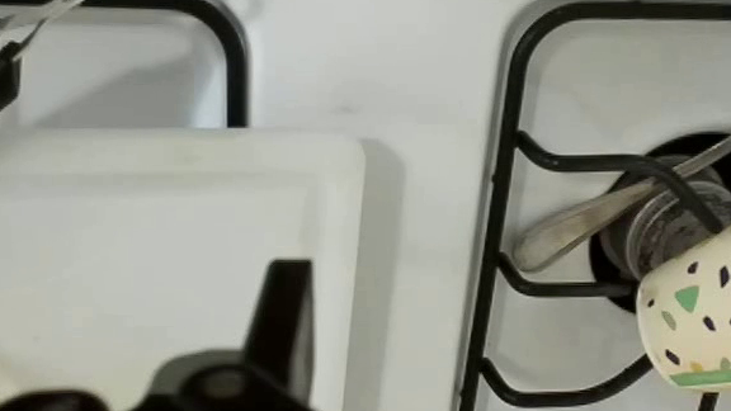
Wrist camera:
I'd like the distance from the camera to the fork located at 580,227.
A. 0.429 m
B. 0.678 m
A.
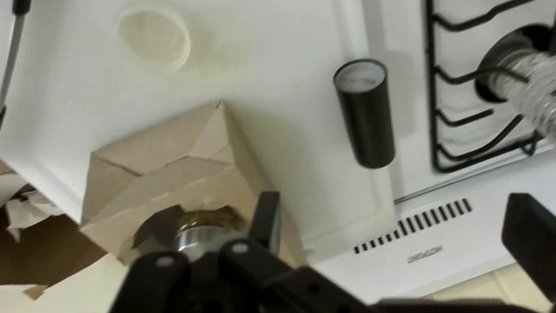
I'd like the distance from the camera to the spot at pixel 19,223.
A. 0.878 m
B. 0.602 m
B.
